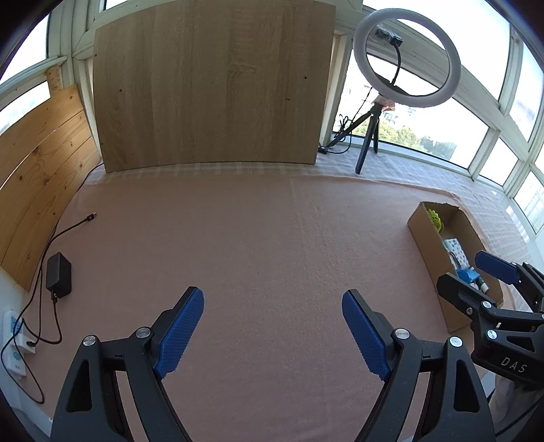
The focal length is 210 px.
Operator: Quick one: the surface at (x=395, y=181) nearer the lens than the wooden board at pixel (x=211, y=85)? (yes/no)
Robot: No
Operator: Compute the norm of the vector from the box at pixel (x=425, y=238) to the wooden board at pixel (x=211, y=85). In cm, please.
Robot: They're about 50.5 centimetres apart.
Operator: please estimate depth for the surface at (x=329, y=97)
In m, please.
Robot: Estimated at 0.437 metres.
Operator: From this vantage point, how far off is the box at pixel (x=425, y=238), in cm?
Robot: 33.2 centimetres, roughly.
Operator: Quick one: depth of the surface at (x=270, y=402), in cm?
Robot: Roughly 18.2 centimetres.
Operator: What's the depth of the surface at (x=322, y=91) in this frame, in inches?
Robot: Around 14.2 inches.
